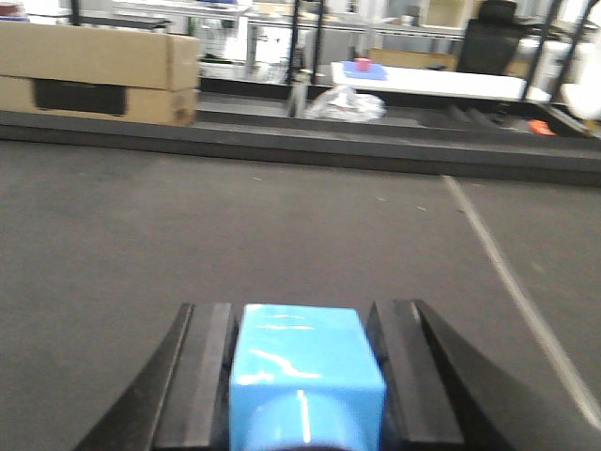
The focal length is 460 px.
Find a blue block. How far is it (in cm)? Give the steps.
Location: (300, 357)
Opposite edges: (229, 377), (383, 377)
Size in the image = 383 - 229 = 154 px
True size: about 2.8 cm
Depth = focal length * true size / size in the image = 460 * 2.8 / 154 = 8.4 cm
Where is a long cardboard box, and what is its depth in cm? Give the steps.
Location: (93, 60)
Opposite edges: (94, 117), (101, 28)
Size in the image = sqrt((101 - 94)^2 + (117 - 28)^2) = 89 px
True size: about 25.2 cm
Depth = focal length * true size / size in the image = 460 * 25.2 / 89 = 130.2 cm
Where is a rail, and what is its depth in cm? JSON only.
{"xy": [329, 146], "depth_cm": 121.9}
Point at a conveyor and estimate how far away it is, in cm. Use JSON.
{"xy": [188, 225], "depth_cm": 85.8}
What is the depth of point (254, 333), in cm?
9.8
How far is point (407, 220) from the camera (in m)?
0.94
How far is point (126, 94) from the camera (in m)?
1.35
